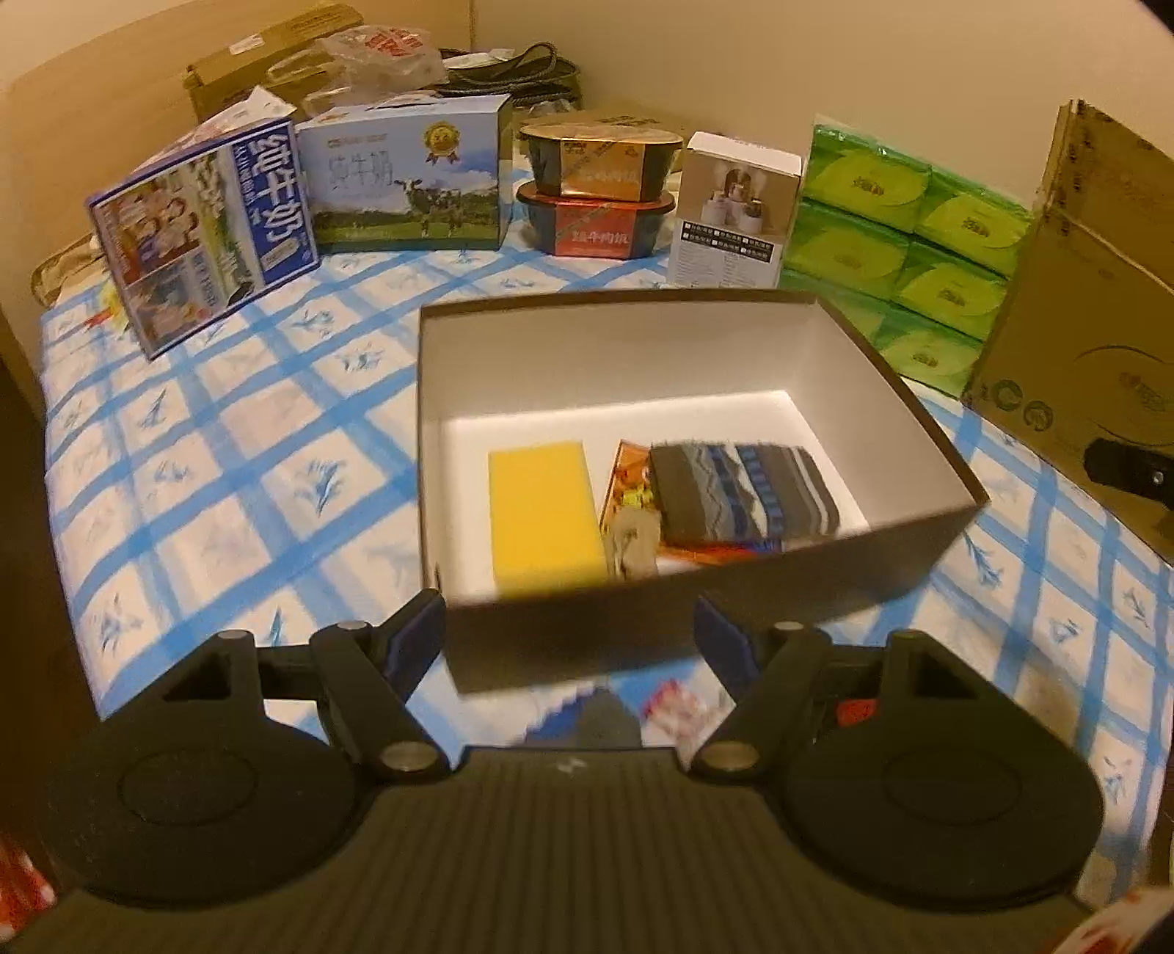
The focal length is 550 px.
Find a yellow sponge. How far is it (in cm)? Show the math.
Location: (544, 528)
Edge pixels: (491, 525), (593, 511)
Span in pixels = sqrt((593 - 491)^2 + (525 - 511)^2) = 103 px
Physical span: about 6.8 cm
Depth = focal length * physical span / span in pixels = 550 * 6.8 / 103 = 36.3 cm
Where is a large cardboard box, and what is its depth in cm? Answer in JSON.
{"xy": [596, 369], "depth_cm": 45.4}
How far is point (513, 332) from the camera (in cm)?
41.0
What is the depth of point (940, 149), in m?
0.751
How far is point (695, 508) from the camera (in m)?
0.378
